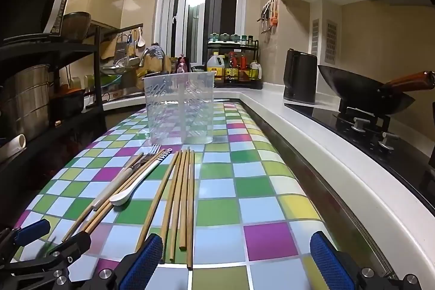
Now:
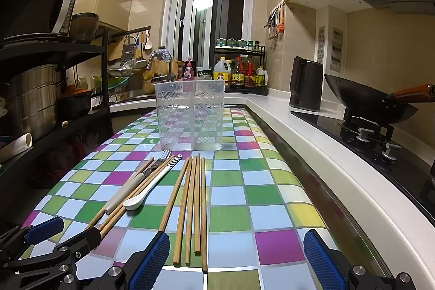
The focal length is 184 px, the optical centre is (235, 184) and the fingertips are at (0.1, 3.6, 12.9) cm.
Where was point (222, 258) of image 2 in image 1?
[208, 253]
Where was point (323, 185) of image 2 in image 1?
[319, 177]
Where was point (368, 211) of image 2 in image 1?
[365, 203]
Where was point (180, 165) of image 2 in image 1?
[169, 159]
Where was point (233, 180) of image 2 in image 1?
[223, 173]
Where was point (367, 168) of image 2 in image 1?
[365, 159]
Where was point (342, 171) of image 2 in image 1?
[337, 161]
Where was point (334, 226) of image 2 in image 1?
[329, 219]
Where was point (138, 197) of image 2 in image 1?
[125, 192]
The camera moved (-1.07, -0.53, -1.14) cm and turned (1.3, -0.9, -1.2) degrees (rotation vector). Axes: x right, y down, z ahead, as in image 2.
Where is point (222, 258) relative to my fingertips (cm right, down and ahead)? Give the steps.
Match in image 1: (208, 253)
Lens distortion: small
Without the rotation = (208, 253) rotated by (-1.3, 0.9, 1.2) degrees = (209, 257)
Parallax in x = 209 - 222 = -13 px
Pixels from centre = 209 - 235 = -26 px
Depth = (focal length * move right - pixels from centre * move ahead) / parallax = (184 * (-1.07) - (-26) * (-1.14)) / (-13) = (-196.88 - 29.64) / (-13) = -226.52 / (-13) = 17.4 cm
Right of the camera: about -1.4 cm
Down from the camera: about 7.4 cm
Offset = (right, down, depth) - fingertips = (-1.4, 7.4, 17.4) - (0.1, 3.6, 12.9) = (-1.5, 3.8, 4.5) cm
Between the fingers? no
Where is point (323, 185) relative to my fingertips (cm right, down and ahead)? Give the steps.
Match in image 1: (319, 177)
Lens distortion: small
Without the rotation = (319, 177) rotated by (-1.3, 0.9, 1.2) degrees = (323, 183)
Parallax in y = 183 - 185 = -2 px, too small to triangulate
Estimated depth: about 29.0 cm
Right of the camera: about 15.1 cm
Down from the camera: about 0.2 cm
Offset = (right, down, depth) - fingertips = (15.1, 0.2, 29.0) - (0.1, 3.6, 12.9) = (15.0, -3.4, 16.1) cm
Between the fingers? no
